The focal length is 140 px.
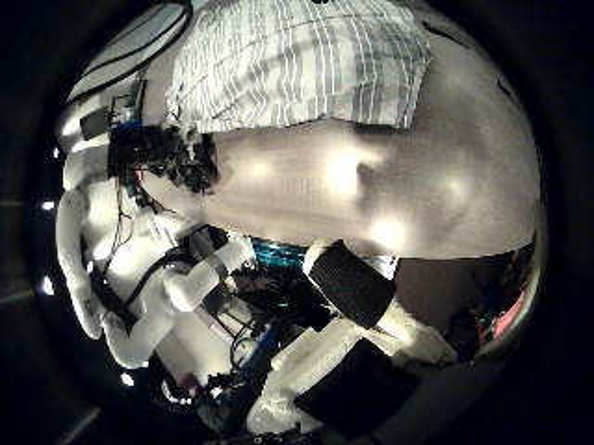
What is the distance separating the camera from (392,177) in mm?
170

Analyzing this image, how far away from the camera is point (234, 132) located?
25.6cm

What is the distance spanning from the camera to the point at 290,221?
0.283 m

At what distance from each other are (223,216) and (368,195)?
0.369 meters

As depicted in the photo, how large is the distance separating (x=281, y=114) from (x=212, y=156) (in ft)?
0.788

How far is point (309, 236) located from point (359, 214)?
107 millimetres

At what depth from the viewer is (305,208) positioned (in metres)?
0.256

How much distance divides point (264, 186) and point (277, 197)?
36 mm

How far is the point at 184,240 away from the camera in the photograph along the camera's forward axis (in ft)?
4.536

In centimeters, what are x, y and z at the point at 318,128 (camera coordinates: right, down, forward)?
(4.0, -13.8, 18.9)

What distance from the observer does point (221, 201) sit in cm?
36.1

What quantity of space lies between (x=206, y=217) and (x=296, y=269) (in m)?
0.356

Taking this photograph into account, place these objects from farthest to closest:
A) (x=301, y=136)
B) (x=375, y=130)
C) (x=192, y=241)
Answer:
1. (x=192, y=241)
2. (x=301, y=136)
3. (x=375, y=130)

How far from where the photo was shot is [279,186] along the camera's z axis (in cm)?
26.2

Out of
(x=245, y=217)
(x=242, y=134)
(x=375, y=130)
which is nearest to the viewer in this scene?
(x=375, y=130)

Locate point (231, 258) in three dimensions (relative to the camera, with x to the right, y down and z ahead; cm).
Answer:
(-21.4, 14.0, 45.7)

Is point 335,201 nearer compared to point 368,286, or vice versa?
point 368,286

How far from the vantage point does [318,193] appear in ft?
0.765

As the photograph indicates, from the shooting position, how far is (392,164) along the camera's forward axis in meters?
0.163

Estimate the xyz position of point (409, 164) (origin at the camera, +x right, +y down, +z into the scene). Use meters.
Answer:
(0.165, -0.077, 0.151)

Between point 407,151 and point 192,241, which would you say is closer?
point 407,151

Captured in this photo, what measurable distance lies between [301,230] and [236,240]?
0.344 metres

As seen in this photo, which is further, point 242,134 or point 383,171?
point 242,134
